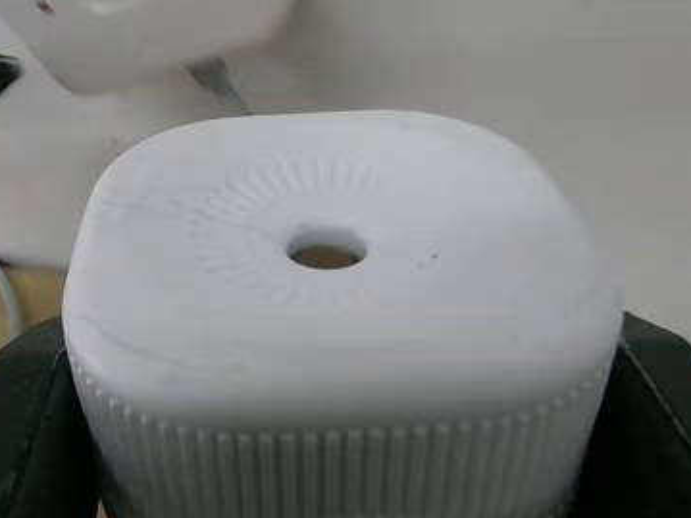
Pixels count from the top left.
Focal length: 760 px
Who's farther from the camera here, pixel column 476, row 397 or pixel column 131, row 193? Use a full sentence. -> Out of pixel column 476, row 397 and pixel column 131, row 193, the one further from the camera is pixel column 131, row 193.
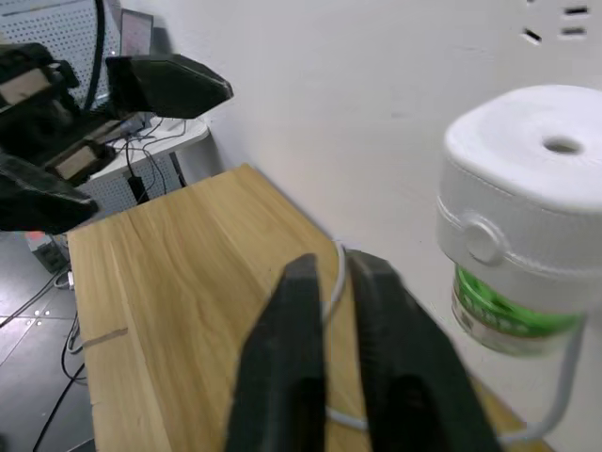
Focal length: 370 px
Who's farther from the camera here, pixel column 157, row 235 or pixel column 483, row 194? Use a full sentence. -> Out of pixel column 157, row 235 and pixel column 483, row 194, the one further from the camera is pixel column 157, row 235.
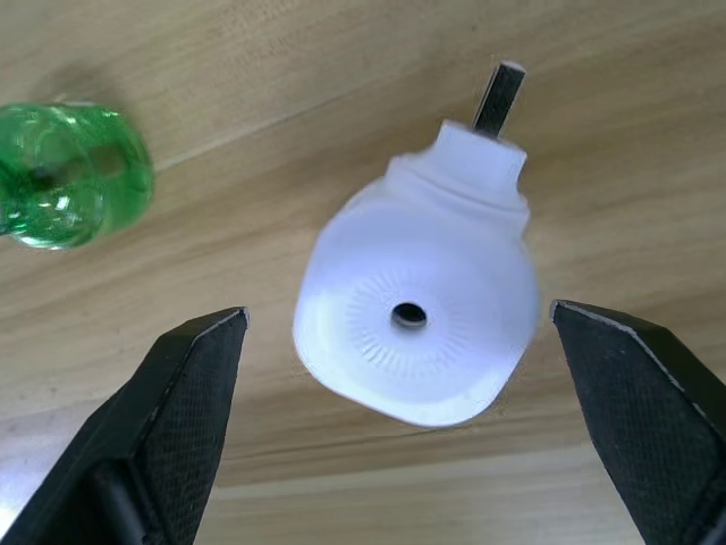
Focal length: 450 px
Who's farther from the camera here, pixel column 51, row 276 or pixel column 57, row 187? Use a full sentence. -> Out of pixel column 51, row 276 and pixel column 57, row 187, the one further from the camera is pixel column 51, row 276.
